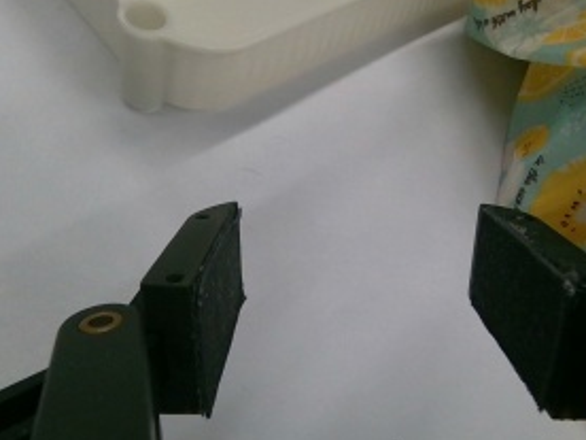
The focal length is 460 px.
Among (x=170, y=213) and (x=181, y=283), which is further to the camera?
(x=170, y=213)

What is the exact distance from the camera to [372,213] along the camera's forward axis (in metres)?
0.188

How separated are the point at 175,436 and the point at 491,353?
118 millimetres

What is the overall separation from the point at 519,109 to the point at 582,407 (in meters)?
0.165

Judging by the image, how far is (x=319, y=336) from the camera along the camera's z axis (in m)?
0.157

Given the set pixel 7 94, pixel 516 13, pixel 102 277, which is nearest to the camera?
pixel 102 277

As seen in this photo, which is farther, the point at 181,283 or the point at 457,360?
the point at 457,360

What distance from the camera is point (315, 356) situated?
15.3 centimetres

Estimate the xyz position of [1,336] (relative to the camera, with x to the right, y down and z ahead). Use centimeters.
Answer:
(-8.1, 3.3, 13.1)

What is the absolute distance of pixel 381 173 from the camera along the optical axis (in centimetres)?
19.9

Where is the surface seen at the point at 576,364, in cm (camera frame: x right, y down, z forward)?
(4.6, 2.4, 7.2)

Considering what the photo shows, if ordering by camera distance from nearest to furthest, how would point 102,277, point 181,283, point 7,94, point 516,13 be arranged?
point 181,283 < point 102,277 < point 7,94 < point 516,13

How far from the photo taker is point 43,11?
0.614 feet

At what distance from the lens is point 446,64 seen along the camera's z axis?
24.6cm

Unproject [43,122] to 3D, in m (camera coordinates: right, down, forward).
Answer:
(-0.087, -0.034, 0.165)

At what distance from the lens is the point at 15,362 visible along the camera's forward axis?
0.422 ft

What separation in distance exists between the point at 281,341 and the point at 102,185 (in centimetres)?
8.0

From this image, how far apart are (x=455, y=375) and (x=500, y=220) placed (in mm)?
93

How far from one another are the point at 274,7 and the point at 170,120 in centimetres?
8.8

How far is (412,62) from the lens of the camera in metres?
0.240

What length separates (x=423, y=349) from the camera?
0.166 metres

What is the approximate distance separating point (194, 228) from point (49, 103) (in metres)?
0.112

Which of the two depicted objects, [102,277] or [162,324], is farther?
[102,277]
